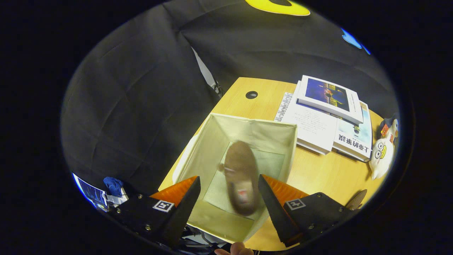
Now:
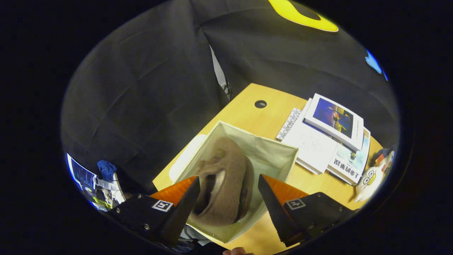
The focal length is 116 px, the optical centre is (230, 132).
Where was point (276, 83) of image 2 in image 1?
[263, 73]
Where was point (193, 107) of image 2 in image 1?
[186, 111]
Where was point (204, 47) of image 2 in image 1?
[186, 50]
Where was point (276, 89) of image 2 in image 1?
[264, 79]
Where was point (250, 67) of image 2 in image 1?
[235, 62]
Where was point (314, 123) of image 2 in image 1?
[308, 101]
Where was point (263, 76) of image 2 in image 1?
[249, 68]
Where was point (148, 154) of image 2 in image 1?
[150, 164]
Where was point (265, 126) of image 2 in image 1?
[260, 115]
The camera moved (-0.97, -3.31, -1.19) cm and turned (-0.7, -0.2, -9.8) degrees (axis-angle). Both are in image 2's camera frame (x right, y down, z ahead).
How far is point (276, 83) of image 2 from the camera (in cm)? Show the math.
Match in image 1: (263, 73)
Lens distortion: too large to triangulate
Estimated depth ≈ 56.4 cm
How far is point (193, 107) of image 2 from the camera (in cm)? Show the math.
Match in image 1: (186, 111)
Lens distortion: small
Without the rotation = (186, 111) rotated by (0.7, 0.2, 9.8) degrees = (191, 102)
Parallax in y = 102 - 107 = -5 px, too small to triangulate
Estimated depth ≈ 80.1 cm
